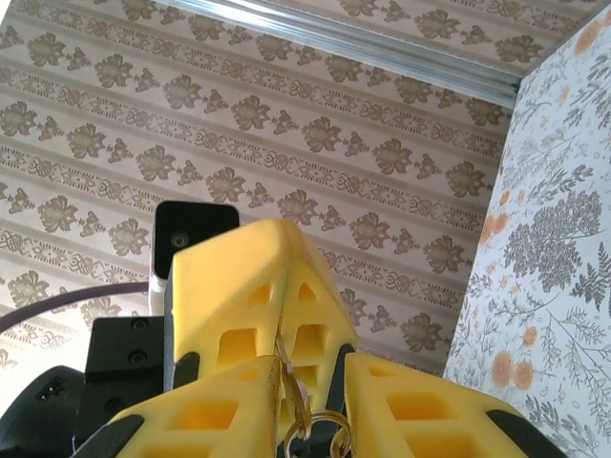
As viewed from the wrist camera, by how much is the key at (289, 377) above or below the gripper's line in millimeters?
Answer:
Down by 4 mm.
What's the camera depth reading for the key at (289, 377) in millimeters?
Answer:
~97 mm.
Work out how far left or right the key at (289, 377) is from the claw. In millimeters, please.
Answer:
Left by 6 mm.
